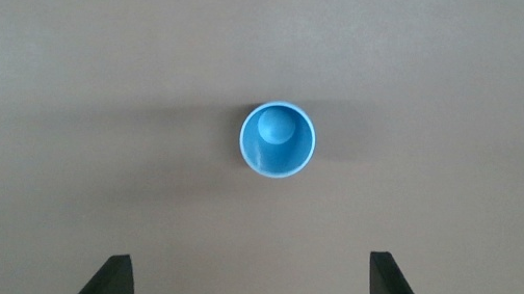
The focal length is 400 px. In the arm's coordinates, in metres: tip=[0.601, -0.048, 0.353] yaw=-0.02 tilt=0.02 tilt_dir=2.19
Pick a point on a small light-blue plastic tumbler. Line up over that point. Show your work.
Small light-blue plastic tumbler: pixel (277, 138)
Going straight down, the gripper lands at: (270, 133)
Offset right in the image: about 0.008 m
Offset up in the image: about -0.007 m
Image right, in the arm's axes = (cos(yaw), sin(yaw)) = (cos(-0.02), sin(-0.02)) = (1.000, -0.020)
Image up, in the arm's axes = (-sin(yaw), cos(yaw)) = (0.020, 1.000)
Move = offset right * image right + offset up * image up = 0.008 * (1.000, -0.020) + (-0.007) * (0.020, 1.000) = (0.008, -0.007) m
Target = tip + move = (0.601, -0.048) + (0.008, -0.007) = (0.609, -0.055) m
Distance to move = sqrt(0.008^2 + (-0.007)^2) = 0.011 m
Lined up to begin with (within 0.02 m)? 0.011 < 0.02, so yes
